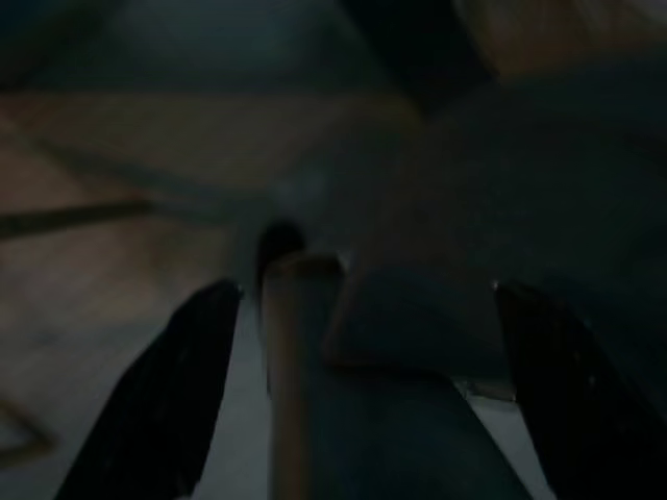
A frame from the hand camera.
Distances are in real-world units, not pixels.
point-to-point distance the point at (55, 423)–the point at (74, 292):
18 cm
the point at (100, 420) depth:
7 cm
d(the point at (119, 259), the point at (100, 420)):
57 cm
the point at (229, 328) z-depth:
10 cm
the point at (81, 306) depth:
57 cm
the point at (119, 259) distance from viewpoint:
57 cm
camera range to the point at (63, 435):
57 cm
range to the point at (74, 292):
57 cm
